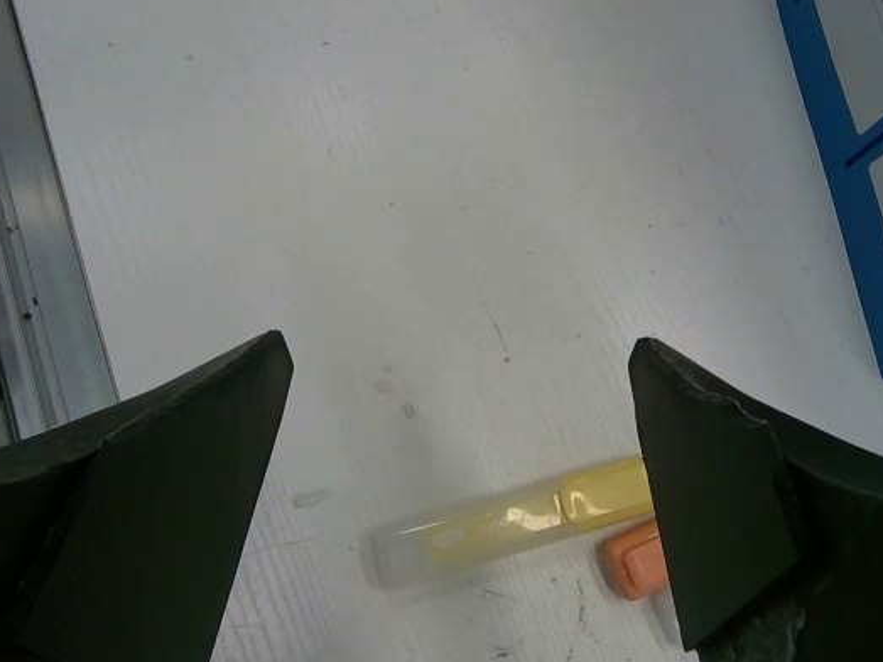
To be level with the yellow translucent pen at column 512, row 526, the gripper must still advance 0.7 cm.
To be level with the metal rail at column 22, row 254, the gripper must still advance 10.6 cm.
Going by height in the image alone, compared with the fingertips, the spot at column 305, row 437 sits lower.
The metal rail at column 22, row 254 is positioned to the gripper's left.
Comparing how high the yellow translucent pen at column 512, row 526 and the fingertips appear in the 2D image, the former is lower.
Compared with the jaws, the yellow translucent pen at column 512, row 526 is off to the right.
